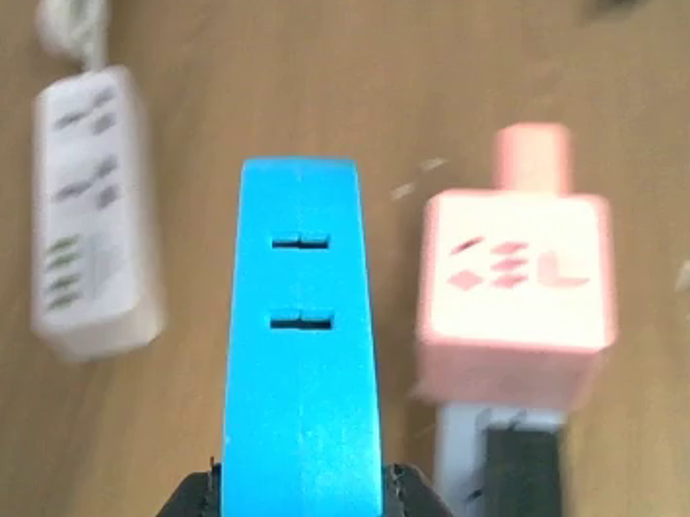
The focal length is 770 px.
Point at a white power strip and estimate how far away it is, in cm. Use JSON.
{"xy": [98, 306], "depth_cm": 34.3}
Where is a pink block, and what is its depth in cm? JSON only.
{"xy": [517, 325], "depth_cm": 24.5}
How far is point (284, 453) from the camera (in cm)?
7.8
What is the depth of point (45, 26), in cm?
47.0
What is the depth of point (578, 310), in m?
0.244
